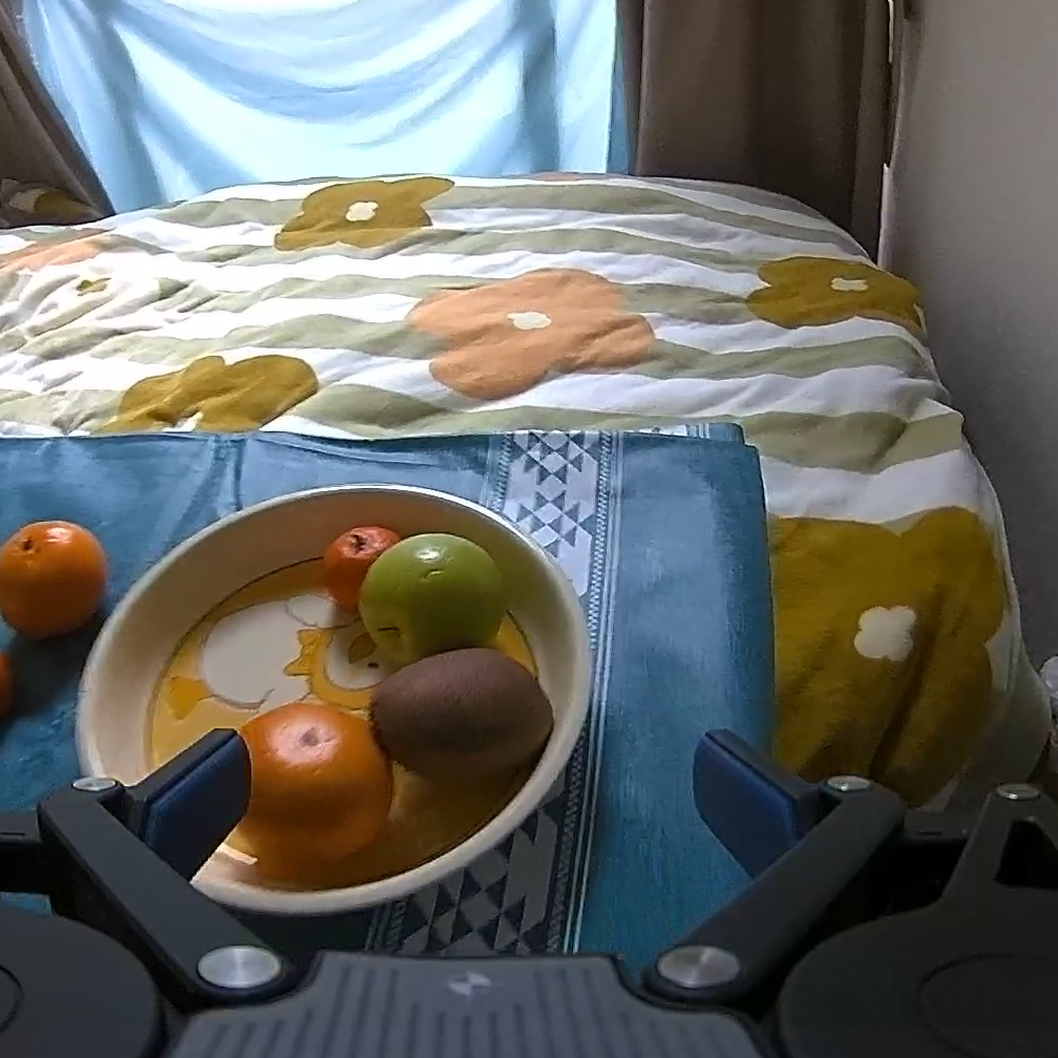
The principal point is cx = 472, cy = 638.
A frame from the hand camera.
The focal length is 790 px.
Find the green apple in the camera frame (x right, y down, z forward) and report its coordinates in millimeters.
(-11, 11, 289)
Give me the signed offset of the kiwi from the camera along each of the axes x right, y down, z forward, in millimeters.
(-1, 52, 257)
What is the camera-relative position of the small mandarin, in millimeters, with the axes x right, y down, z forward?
(-45, 1, 328)
